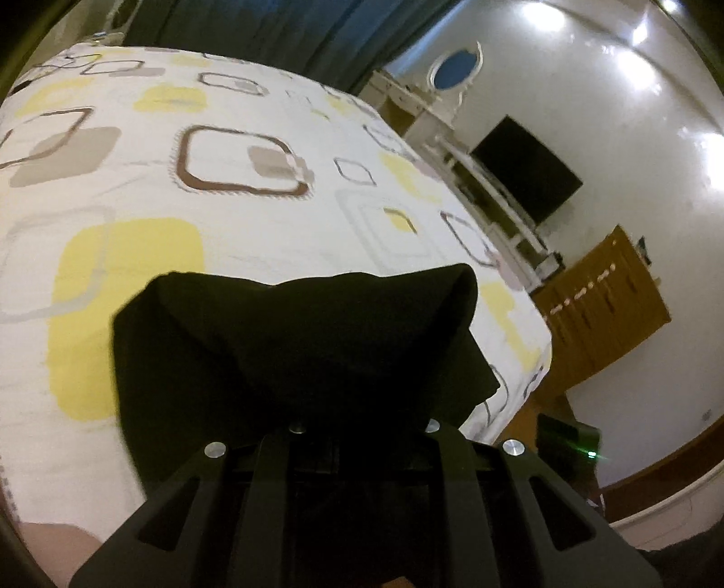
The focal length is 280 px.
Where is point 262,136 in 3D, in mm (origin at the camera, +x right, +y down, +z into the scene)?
(-212, -348, 480)

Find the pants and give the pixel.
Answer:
(290, 353)

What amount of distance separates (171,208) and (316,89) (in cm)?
122.4

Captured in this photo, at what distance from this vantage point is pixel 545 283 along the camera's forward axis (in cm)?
163.3

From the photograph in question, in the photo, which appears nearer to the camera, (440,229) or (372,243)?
(372,243)

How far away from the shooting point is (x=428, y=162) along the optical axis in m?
2.07

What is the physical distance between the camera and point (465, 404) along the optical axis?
0.30m

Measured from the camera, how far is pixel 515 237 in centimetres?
166.6

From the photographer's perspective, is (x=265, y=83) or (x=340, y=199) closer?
(x=340, y=199)

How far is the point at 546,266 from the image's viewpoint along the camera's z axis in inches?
63.54

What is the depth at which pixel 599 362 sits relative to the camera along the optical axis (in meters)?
1.21

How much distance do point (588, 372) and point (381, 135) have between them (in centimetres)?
175.2

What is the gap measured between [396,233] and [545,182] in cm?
167.5

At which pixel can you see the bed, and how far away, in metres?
[226,149], 0.386 metres

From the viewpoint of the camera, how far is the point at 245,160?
39.9cm

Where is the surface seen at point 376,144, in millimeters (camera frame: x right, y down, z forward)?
(43, -565, 881)

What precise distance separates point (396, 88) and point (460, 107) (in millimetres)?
640

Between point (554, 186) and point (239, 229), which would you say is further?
point (554, 186)

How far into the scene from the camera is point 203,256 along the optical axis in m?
0.26

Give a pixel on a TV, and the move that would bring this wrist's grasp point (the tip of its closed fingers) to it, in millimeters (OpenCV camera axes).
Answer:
(525,168), offset (1167, -1011, 1463)
